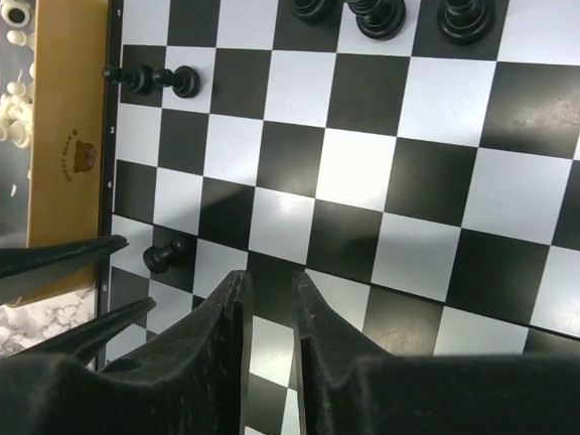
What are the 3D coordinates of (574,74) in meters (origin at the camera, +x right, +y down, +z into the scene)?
(0.099, -0.050, 0.152)

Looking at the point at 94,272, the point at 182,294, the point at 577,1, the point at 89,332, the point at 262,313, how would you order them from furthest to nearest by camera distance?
the point at 94,272
the point at 182,294
the point at 262,313
the point at 89,332
the point at 577,1

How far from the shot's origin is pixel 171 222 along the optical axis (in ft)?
0.78

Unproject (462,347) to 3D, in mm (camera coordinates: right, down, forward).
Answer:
(71, 53, 178)

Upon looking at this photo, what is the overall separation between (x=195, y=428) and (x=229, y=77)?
0.18m

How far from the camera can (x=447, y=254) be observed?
0.18m

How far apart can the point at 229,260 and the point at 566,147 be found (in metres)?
0.15

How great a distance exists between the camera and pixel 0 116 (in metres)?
0.30

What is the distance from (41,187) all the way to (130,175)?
0.05 m

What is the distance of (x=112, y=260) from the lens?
0.26 m

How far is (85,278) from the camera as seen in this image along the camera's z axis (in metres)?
0.29

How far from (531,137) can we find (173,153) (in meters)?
0.17

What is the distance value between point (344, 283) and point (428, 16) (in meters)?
0.12

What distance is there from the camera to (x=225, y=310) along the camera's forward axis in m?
0.11

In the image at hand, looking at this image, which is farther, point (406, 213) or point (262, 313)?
point (262, 313)

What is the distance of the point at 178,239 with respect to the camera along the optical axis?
235 mm

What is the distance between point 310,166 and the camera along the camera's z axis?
0.20 metres

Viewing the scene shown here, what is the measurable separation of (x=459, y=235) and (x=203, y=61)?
0.478 ft

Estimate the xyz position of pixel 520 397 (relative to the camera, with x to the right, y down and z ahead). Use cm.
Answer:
(1.7, 1.3, 3.2)

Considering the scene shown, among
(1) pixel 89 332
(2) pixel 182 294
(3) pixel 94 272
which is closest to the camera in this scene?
(1) pixel 89 332

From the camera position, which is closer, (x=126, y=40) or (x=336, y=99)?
(x=336, y=99)

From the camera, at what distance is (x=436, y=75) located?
0.561 feet
